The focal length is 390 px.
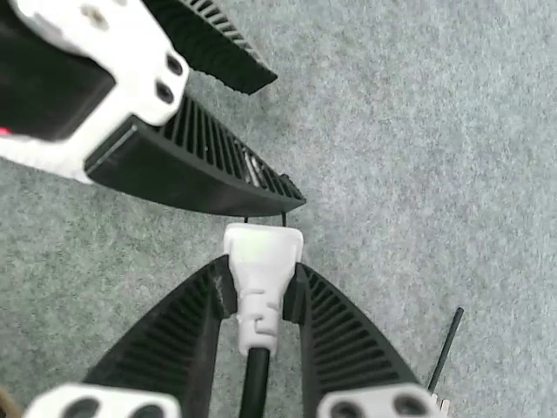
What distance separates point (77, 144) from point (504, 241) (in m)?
0.35

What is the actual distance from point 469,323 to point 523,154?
0.16m

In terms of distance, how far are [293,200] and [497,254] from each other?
277mm

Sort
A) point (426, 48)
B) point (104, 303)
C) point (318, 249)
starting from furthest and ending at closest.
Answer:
point (426, 48)
point (318, 249)
point (104, 303)

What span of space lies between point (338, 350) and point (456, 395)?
29.2cm

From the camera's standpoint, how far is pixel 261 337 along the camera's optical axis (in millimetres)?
111

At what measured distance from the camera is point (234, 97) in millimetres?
227

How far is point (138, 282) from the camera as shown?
0.20m

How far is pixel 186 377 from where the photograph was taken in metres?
0.08

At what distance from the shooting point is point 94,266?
0.644 feet

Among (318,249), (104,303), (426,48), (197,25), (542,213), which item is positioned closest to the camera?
(197,25)

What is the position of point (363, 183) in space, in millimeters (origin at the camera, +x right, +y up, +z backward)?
(53, 18, -271)

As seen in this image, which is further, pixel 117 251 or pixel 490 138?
pixel 490 138

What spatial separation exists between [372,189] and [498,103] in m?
0.15

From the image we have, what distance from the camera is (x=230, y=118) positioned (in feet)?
0.74

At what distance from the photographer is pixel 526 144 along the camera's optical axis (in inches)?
13.86

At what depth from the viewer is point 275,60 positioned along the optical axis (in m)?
0.24

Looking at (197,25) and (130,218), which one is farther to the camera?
(130,218)

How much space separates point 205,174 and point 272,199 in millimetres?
29

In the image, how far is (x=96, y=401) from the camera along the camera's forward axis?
69mm

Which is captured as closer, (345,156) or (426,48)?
(345,156)

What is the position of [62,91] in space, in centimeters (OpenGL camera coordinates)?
(-4.3, 2.3, -7.6)

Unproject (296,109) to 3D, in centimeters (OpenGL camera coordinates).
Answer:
(0.6, 6.3, -24.5)
